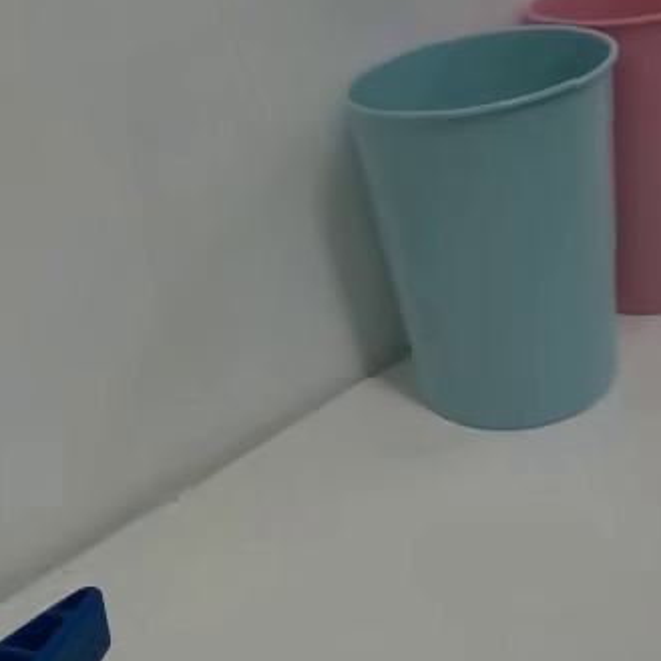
Estimate depth: the light blue bin at (x=495, y=191). Answer in a sentence.
Answer:
The light blue bin at (x=495, y=191) has a depth from the camera of 0.437 meters.
Tell me how wide the light blue bin at (x=495, y=191) is. Answer in a sentence.
Answer:
The physical width of the light blue bin at (x=495, y=191) comes out to 0.147 meters.
Report the longest visible dimension of the light blue bin at (x=495, y=191). Answer in a sentence.
Answer:
A ruler laid along the light blue bin at (x=495, y=191) would read about 0.268 meters.
